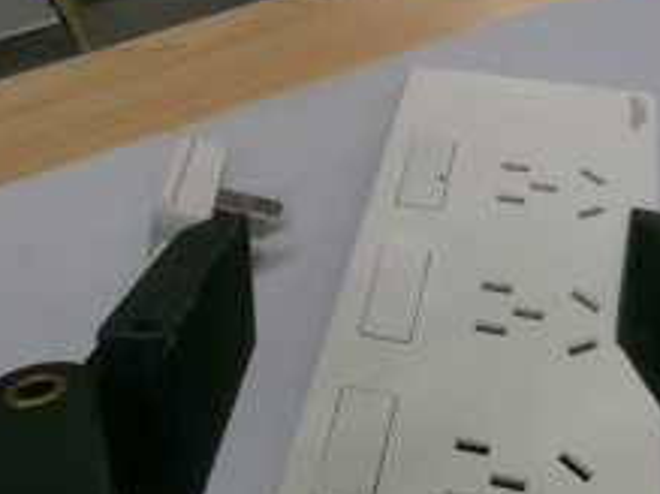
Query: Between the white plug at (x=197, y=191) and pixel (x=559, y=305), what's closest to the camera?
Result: pixel (x=559, y=305)
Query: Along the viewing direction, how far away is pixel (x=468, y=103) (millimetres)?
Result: 217 millimetres
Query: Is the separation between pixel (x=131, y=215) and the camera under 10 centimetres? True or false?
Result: false
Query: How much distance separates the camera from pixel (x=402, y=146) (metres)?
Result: 0.209 metres
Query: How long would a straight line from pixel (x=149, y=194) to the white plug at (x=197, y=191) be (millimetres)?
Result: 52 millimetres
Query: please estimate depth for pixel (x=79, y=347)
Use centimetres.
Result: 20.9 centimetres
